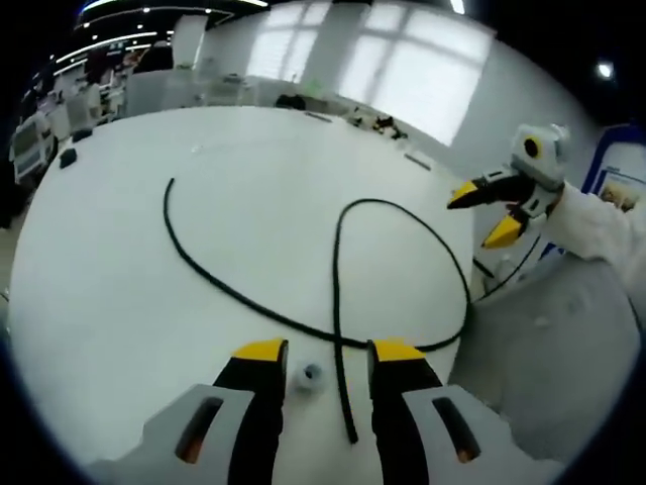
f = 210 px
How far is pixel <364, 358> from where the picture was taken?
roughly 0.180 metres
How far does the camera sit from pixel <234, 298>?
roughly 0.184 metres
What is the distance between the camera and pixel <266, 354>?
roughly 0.088 metres
From this vantage point, how far off is pixel <343, 120>?
roughly 1.464 metres
How much is the distance from pixel <316, 101> to pixel <343, 120>?
roughly 1.079 metres
How much more distant than pixel <243, 267> is pixel <316, 101>?
roughly 1.962 metres
distance from camera to pixel <171, 311>?
roughly 0.147 metres
